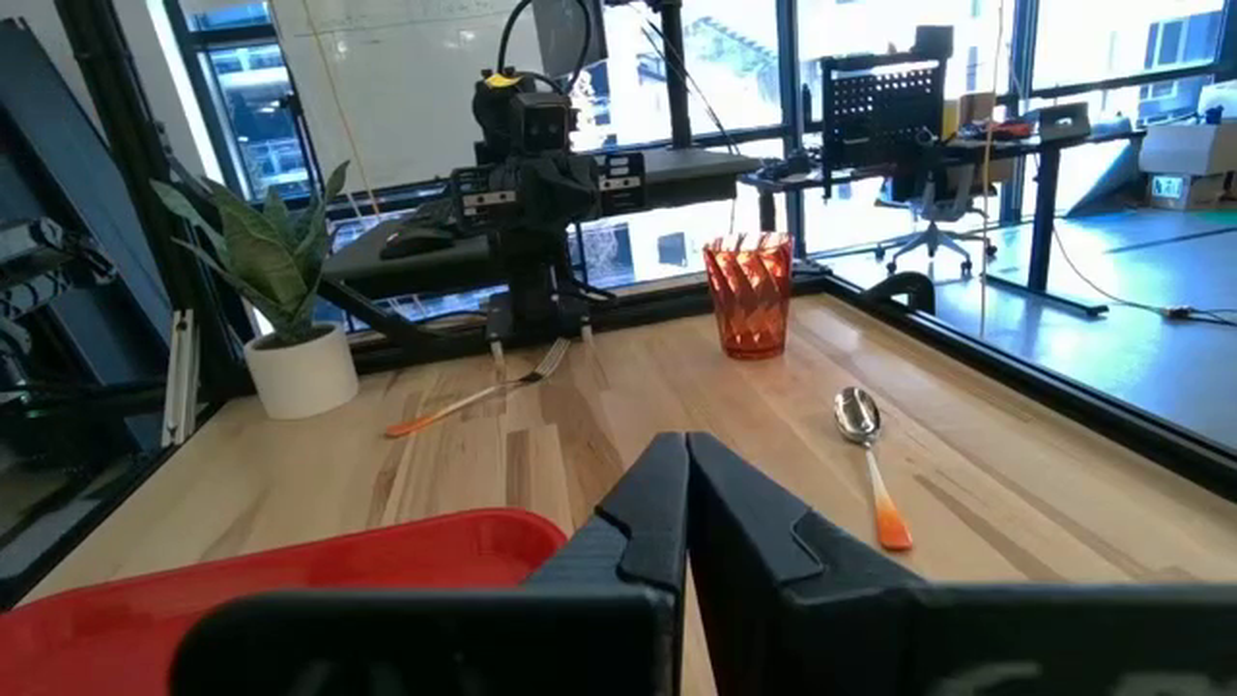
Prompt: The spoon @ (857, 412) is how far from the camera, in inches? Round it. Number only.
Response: 19

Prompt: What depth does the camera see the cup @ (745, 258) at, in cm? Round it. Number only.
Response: 61

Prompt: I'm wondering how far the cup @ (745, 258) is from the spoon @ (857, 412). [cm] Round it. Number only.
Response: 20

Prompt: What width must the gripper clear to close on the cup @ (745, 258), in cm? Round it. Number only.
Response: 7

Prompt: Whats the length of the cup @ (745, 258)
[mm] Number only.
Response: 123

